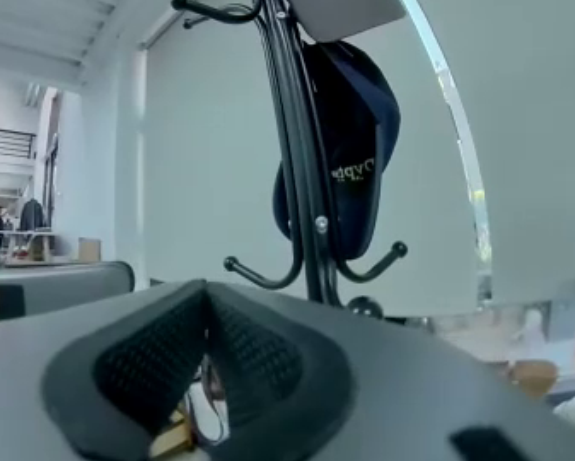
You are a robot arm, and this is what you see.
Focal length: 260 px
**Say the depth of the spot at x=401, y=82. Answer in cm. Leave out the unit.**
75.4

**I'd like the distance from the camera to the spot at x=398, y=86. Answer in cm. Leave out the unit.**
76.3

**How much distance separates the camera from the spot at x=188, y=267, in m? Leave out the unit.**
1.367

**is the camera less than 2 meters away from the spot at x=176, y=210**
yes

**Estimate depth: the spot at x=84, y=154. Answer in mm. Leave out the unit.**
1810

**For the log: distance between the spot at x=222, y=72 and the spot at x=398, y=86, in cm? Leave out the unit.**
85.2

